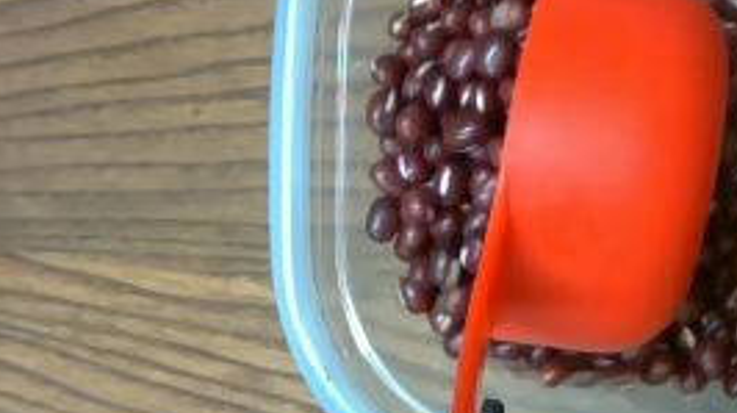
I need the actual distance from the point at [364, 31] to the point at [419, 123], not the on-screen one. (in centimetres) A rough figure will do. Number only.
6
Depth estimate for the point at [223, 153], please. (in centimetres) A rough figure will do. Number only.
26
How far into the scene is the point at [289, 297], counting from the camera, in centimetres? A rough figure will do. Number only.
23
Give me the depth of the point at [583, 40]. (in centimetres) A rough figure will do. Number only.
13
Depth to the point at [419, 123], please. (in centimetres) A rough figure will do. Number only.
17
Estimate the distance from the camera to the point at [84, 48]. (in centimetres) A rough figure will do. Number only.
28
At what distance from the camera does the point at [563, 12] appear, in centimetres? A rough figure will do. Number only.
13
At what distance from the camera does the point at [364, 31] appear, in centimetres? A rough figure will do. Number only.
22
